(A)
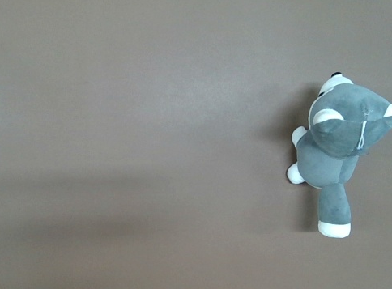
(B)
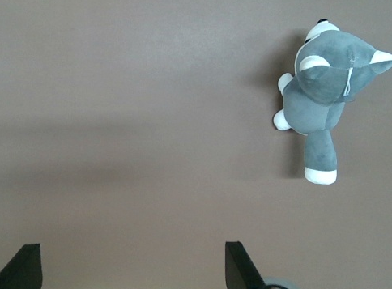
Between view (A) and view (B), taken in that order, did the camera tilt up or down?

down

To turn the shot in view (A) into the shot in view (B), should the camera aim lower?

yes

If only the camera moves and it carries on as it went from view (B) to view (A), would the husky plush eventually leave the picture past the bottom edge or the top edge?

the bottom edge

